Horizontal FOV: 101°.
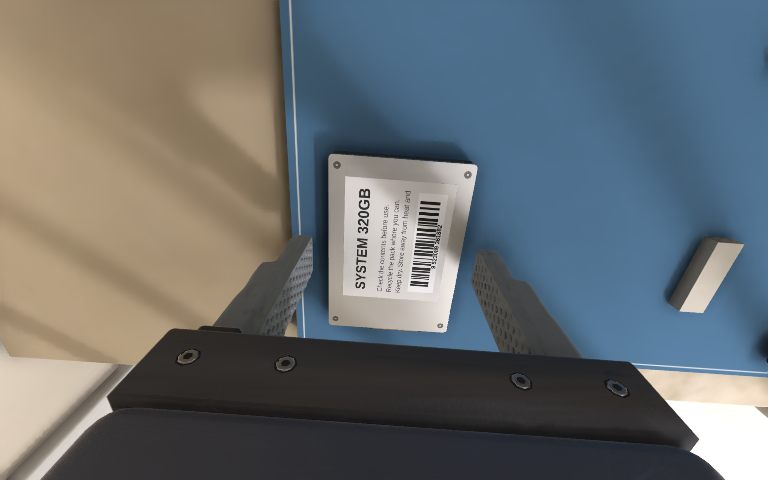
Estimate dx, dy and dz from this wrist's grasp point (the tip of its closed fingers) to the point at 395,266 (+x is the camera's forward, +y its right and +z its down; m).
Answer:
(0.008, 0.001, 0.004)

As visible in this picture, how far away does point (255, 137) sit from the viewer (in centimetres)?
16.4

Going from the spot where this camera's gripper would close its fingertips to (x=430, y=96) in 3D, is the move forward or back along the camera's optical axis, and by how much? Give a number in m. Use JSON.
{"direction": "back", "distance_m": 0.018}

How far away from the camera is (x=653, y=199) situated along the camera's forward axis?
163 mm

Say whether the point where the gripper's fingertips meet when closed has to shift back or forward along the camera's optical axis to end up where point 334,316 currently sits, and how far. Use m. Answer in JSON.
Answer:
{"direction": "forward", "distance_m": 0.023}

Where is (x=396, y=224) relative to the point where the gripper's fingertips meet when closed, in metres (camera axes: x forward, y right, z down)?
(-0.002, 0.001, -0.018)

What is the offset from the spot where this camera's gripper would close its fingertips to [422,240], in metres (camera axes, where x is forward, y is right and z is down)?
(0.001, 0.015, -0.010)

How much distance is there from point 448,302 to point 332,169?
0.318 ft

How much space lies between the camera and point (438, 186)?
153 mm

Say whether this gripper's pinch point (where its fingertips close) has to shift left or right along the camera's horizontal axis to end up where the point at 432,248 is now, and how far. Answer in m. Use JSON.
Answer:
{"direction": "right", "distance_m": 0.021}

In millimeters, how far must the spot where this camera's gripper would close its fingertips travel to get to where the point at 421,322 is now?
48

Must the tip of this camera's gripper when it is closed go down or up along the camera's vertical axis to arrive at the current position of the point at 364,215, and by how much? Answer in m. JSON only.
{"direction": "up", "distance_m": 0.022}

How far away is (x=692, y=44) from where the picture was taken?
0.135 meters

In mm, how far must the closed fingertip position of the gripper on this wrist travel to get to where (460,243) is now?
36

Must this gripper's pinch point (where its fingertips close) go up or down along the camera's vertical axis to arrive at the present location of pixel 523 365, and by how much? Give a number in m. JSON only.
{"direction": "down", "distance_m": 0.018}

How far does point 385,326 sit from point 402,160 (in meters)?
0.098

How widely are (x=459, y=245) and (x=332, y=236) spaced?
0.066 metres

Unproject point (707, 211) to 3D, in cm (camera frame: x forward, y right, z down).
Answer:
(16.6, 16.9, -1.5)

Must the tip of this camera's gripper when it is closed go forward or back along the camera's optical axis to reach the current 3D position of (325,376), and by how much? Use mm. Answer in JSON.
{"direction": "back", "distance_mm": 98}

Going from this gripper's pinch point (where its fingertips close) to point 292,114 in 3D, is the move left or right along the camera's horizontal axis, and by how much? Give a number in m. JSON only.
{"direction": "left", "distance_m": 0.048}
